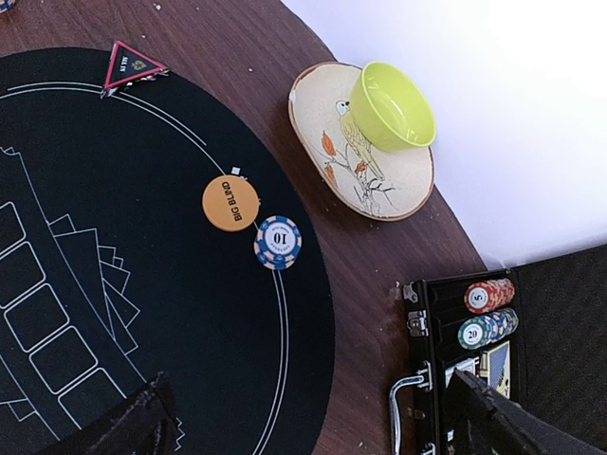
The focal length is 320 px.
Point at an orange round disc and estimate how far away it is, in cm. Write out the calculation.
Location: (230, 199)
Opposite edges: (202, 203), (258, 203)
Apparent size = 258 - 202 = 56 px
Actual size ≈ 4.8 cm
Depth = focal length × actual size / apparent size = 320 × 4.8 / 56 = 27.4 cm
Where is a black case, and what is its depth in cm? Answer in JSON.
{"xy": [560, 340], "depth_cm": 33.0}
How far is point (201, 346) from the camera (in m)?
0.219
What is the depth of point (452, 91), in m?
0.336
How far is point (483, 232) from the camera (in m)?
0.419
